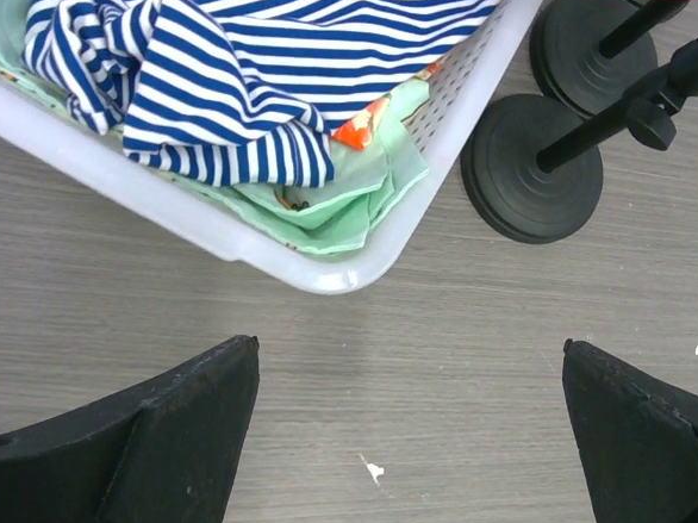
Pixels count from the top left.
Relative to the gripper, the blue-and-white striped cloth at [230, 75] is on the left.
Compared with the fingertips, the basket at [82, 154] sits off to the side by 13.2 cm to the left.
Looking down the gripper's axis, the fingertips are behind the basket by 8.8 cm.
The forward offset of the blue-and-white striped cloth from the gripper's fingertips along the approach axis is 13.2 cm.
